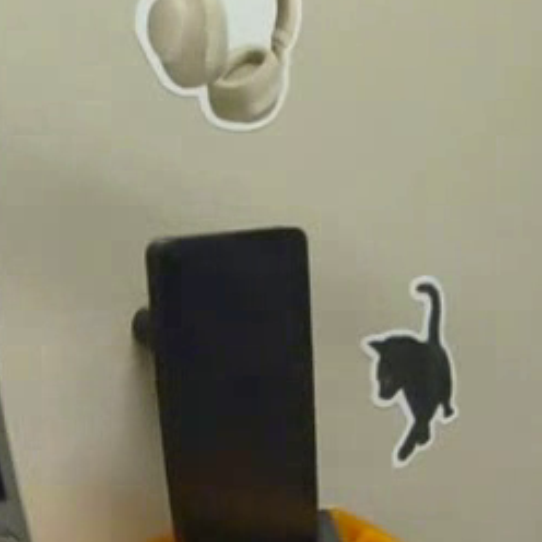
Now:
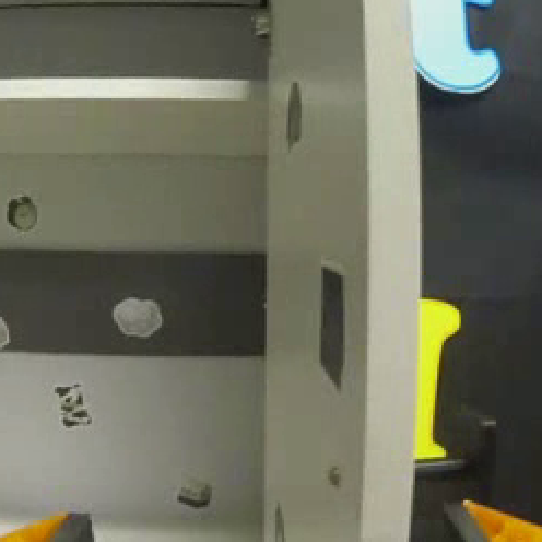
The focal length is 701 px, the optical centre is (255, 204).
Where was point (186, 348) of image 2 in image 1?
hidden
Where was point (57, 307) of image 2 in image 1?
hidden
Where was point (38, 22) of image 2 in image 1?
out of view
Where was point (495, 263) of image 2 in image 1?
out of view
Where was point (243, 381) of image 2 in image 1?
hidden
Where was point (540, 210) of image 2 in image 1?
out of view
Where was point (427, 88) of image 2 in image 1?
out of view
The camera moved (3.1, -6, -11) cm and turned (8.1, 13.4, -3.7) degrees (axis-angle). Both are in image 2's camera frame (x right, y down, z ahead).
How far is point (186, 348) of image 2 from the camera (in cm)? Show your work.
Same point in image 1: hidden, so can't triangulate
Estimated depth ≈ 69.0 cm
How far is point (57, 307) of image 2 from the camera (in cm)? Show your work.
Same point in image 1: hidden, so can't triangulate
Estimated depth ≈ 67.3 cm
